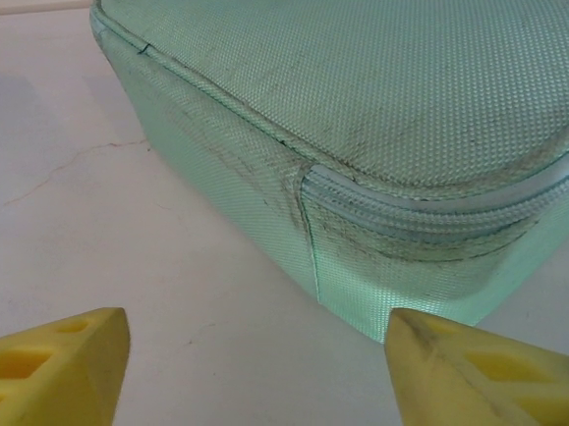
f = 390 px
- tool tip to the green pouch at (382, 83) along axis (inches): 2
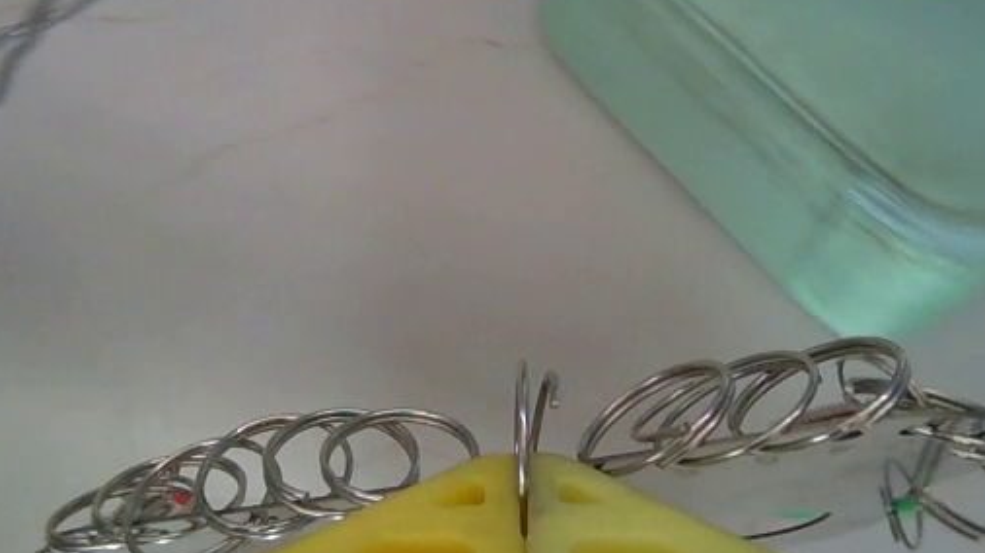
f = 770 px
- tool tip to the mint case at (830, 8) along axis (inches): 9
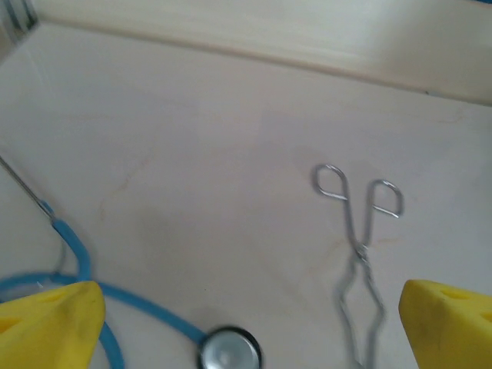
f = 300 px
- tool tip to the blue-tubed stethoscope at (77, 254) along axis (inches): 5
